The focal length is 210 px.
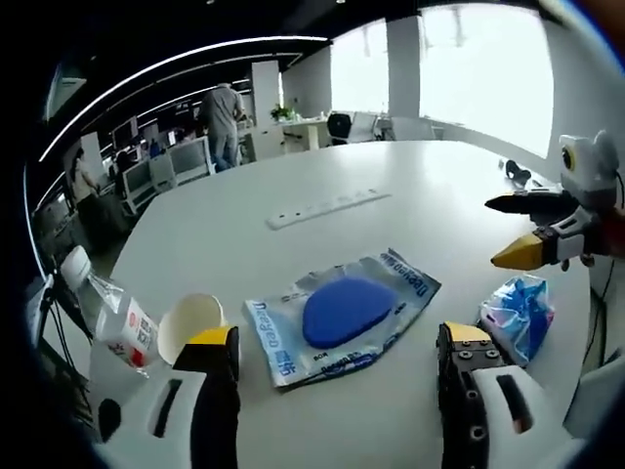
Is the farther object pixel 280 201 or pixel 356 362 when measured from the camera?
pixel 280 201

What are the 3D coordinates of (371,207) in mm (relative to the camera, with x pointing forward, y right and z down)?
(436, 84, -71)

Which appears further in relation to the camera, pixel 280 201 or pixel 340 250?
pixel 280 201

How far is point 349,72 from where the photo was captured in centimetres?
291.7

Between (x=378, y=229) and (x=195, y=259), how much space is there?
341 mm

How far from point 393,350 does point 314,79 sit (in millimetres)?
5286

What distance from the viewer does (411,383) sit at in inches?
6.19

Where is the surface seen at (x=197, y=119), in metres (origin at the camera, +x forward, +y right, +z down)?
(1.755, -1.607, -1.442)

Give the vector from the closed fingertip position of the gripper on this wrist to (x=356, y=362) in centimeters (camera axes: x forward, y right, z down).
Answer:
(5.1, 2.6, 6.8)

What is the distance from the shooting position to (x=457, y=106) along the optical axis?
5.566 ft

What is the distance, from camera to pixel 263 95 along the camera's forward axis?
4.141 meters

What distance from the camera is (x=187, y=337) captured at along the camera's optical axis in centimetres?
14.1

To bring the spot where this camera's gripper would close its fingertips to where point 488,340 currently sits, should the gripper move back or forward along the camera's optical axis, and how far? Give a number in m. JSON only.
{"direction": "back", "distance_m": 0.051}

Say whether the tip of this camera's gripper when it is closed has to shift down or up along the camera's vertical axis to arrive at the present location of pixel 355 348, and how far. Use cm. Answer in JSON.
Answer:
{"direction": "down", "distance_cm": 5.9}

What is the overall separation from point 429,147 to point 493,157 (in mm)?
593

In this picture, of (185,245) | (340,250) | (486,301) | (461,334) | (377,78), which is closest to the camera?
(461,334)

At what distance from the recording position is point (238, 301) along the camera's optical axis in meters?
0.247

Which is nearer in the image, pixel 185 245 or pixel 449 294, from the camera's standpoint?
pixel 449 294

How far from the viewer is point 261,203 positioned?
47.5cm

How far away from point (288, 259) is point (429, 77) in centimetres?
286.1

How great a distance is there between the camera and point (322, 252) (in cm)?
32.3

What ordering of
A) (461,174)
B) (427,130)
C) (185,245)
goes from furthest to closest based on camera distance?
(427,130), (461,174), (185,245)

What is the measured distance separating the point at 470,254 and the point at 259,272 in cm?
34.9

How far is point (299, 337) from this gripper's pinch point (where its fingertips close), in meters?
0.097

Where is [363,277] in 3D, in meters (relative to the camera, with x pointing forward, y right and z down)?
(0.264, 0.041, 0.048)

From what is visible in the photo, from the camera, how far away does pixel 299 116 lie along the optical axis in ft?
9.993

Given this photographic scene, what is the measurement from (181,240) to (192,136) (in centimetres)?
200.8
